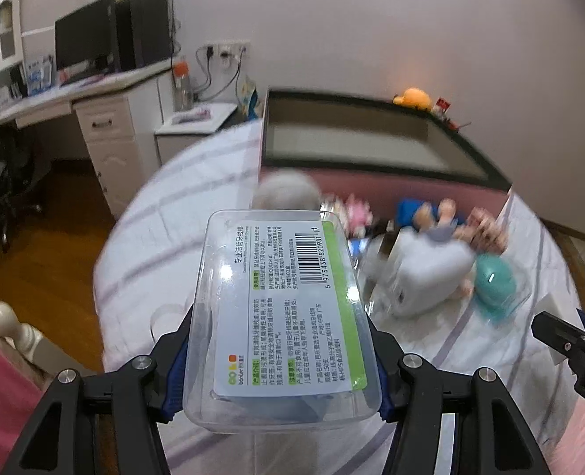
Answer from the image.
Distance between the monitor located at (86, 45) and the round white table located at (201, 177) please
roughly 1495mm

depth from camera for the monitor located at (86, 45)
roughly 854mm

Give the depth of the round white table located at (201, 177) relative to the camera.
roughly 277mm

